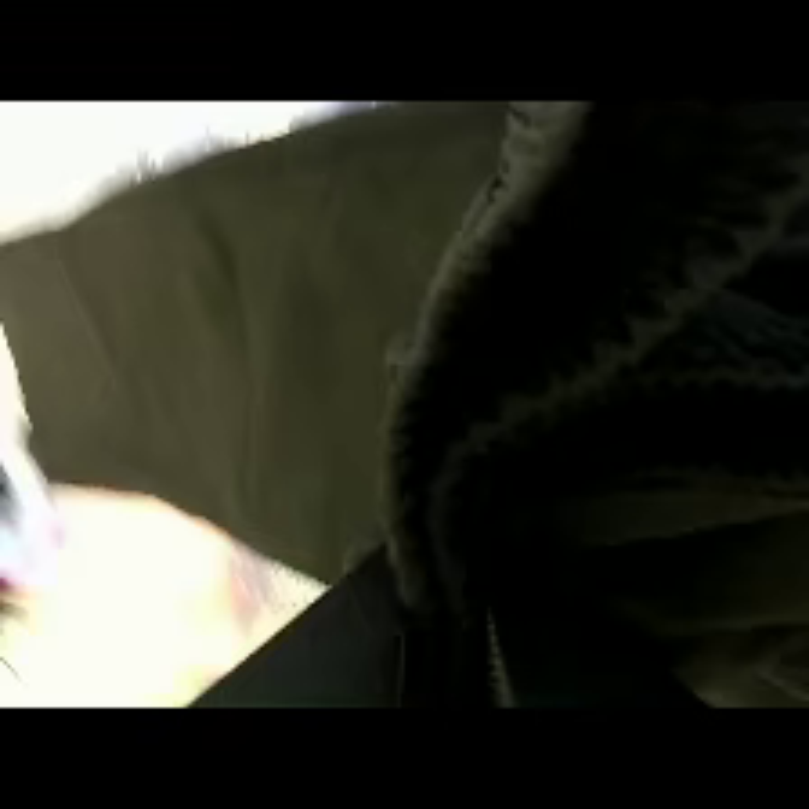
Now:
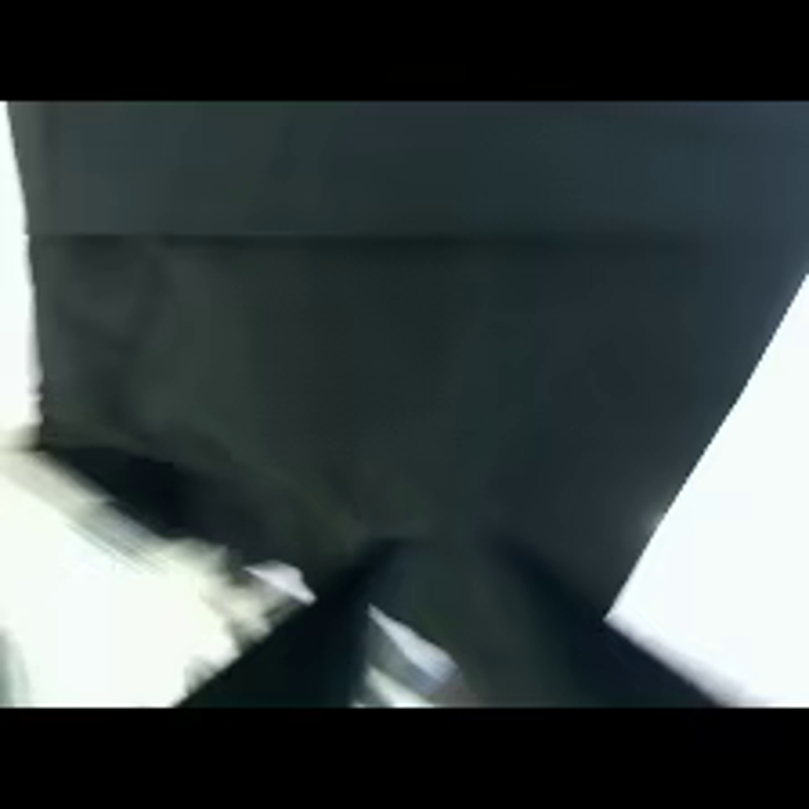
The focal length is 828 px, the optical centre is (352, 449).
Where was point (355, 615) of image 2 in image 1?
on the gripper
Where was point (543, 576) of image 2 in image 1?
on the gripper
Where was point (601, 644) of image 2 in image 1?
on the gripper
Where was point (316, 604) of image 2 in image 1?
on the gripper
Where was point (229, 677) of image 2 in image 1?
on the gripper
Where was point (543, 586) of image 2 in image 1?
on the gripper
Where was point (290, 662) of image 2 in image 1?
on the gripper
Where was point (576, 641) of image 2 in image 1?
on the gripper
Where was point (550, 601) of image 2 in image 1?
on the gripper
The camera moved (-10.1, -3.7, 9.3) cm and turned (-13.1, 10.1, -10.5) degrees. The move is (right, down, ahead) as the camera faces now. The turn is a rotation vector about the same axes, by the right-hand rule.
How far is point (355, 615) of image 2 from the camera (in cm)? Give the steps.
Match in image 1: it moves with the camera, so can't triangulate
Depth ≈ 12.8 cm
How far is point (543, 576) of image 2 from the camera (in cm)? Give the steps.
Match in image 1: it moves with the camera, so can't triangulate
Depth ≈ 14.3 cm
